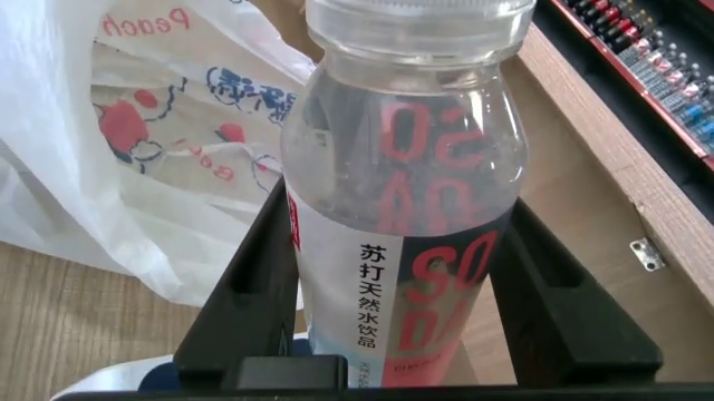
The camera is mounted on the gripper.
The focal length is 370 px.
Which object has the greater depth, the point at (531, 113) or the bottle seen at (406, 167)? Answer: point at (531, 113)
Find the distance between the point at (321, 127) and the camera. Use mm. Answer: 78
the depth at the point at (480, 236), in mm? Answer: 82
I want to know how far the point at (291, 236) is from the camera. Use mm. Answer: 101
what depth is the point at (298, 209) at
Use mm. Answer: 86
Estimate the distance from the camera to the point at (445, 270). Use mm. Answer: 84
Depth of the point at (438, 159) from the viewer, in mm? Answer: 73
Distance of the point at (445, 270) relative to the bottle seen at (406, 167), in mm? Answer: 28
